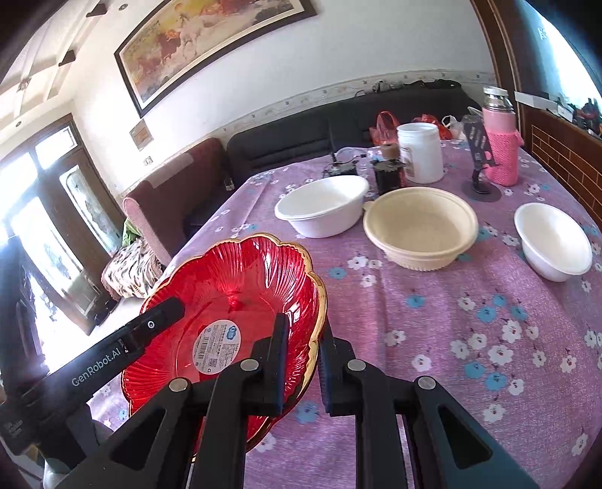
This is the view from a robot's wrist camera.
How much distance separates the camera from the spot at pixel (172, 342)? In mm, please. 159
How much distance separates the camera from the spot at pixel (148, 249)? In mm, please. 1757
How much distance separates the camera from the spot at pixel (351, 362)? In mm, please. 78
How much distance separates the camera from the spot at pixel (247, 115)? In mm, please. 1561
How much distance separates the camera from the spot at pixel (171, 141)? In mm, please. 1827
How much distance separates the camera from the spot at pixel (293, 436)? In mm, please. 161
